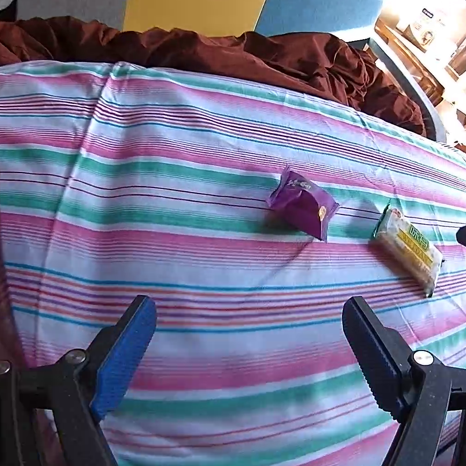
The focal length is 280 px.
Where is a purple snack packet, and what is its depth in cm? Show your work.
Position in the image: (302, 207)
Edges: (276, 188), (329, 222)
Size in pixels = sqrt((329 - 276)^2 + (222 - 188)^2) = 63 px
True size: about 5.4 cm
Distance from the camera = focal length * true size / size in pixels = 280 * 5.4 / 63 = 24.0 cm
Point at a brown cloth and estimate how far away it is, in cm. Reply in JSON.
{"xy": [205, 50], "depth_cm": 30.6}
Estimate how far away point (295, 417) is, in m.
0.167
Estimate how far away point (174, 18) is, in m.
0.633
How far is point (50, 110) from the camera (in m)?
0.220
